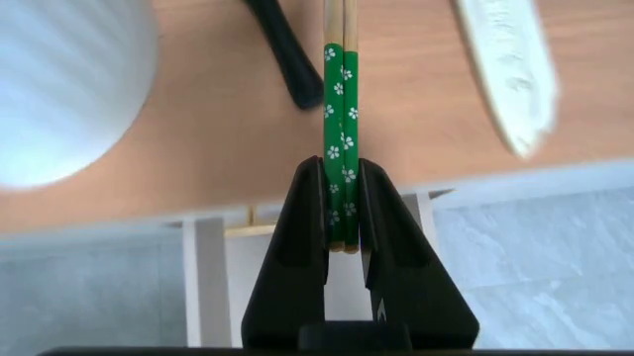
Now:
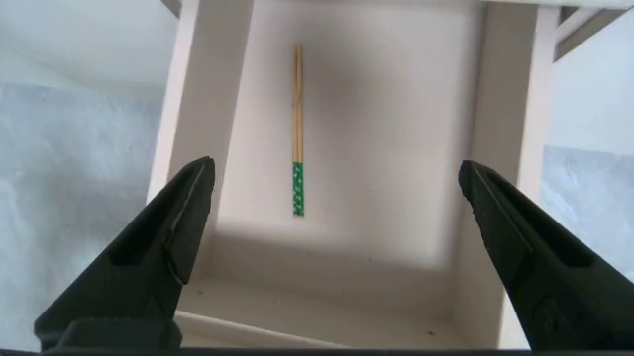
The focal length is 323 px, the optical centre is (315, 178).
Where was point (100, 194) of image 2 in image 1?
[97, 340]
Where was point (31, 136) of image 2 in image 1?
[14, 304]
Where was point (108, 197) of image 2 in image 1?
[106, 340]
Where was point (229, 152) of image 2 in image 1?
[229, 299]
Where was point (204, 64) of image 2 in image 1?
[204, 256]
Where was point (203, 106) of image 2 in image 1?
[209, 283]
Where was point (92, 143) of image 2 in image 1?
[80, 294]
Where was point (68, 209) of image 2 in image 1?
out of view
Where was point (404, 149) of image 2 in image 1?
[357, 263]
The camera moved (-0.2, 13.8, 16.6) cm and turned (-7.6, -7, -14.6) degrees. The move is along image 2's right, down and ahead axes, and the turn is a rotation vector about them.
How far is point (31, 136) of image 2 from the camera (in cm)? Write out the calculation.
In image 1: (14, 304)
Lens distortion: small
With the camera's turn undone = (14, 304) rotated by (7.6, 7, 14.6) degrees = (73, 183)
Parallax in y = 183 - 136 = 47 px
Pixels from centre = 183 - 178 = 5 px
Depth = (focal length * move down - pixels from centre * move ahead) / parallax = (323 * 13.8 - 5 * 16.6) / 47 = (4457.4 - 83) / 47 = 4374.4 / 47 = 93.1 cm
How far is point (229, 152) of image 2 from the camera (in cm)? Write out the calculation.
In image 1: (229, 299)
Lens distortion: small
With the camera's turn undone = (229, 299) rotated by (7.6, 7, 14.6) degrees = (251, 231)
Parallax in y = 231 - 152 = 79 px
Pixels from centre = 231 - 178 = 53 px
Depth = (focal length * move down - pixels from centre * move ahead) / parallax = (323 * 13.8 - 53 * 16.6) / 79 = (4457.4 - 879.8) / 79 = 3577.6 / 79 = 45.3 cm
